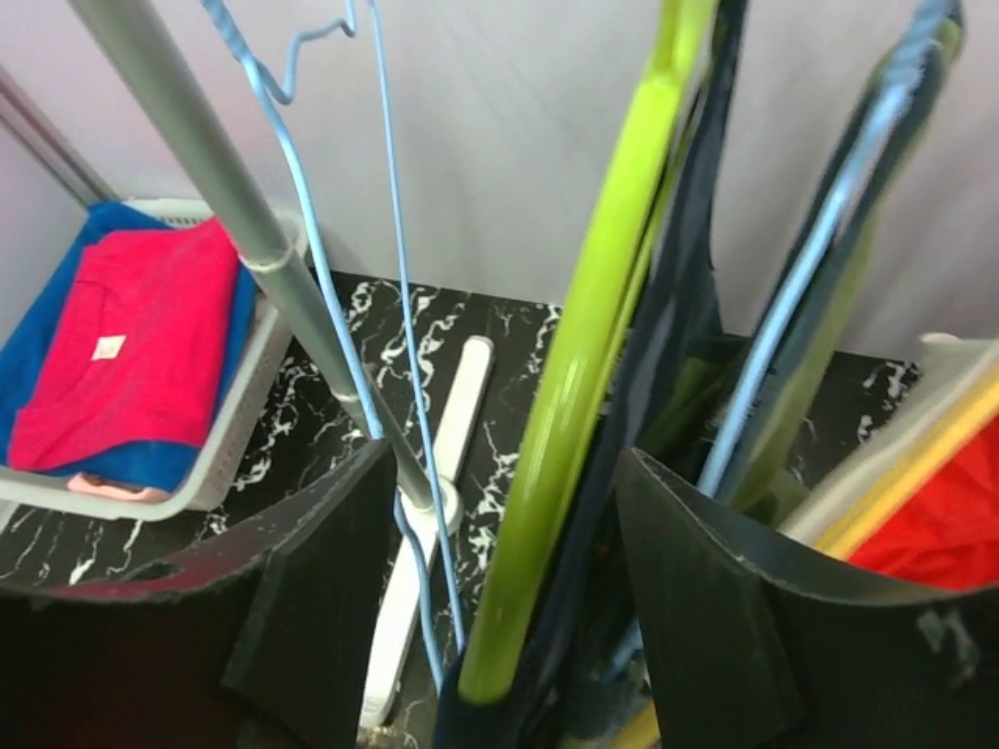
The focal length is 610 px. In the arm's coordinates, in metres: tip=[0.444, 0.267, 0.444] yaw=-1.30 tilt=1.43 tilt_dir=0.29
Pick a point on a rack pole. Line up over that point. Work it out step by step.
Rack pole: at (130, 31)
Where the gripper would land: (566, 671)
Error right in the picture ≈ -0.098 m
Error up in the picture ≈ 0.112 m
Picture right, in the arm's axes = (cos(yaw), sin(yaw)) = (cos(-1.30), sin(-1.30)) = (0.267, -0.964)
Picture up, in the arm's axes = (-sin(yaw), cos(yaw)) = (0.964, 0.267)
Move = error right * picture right + error up * picture up = -0.098 * (0.267, -0.964) + 0.112 * (0.964, 0.267) = (0.082, 0.124) m
Goal = tip + move = (0.444, 0.267) + (0.082, 0.124) = (0.526, 0.391) m
Length of the move = sqrt(0.082^2 + 0.124^2) = 0.149 m
Lined up to begin with (within 0.02 m)? 0.149 >= 0.02, so no
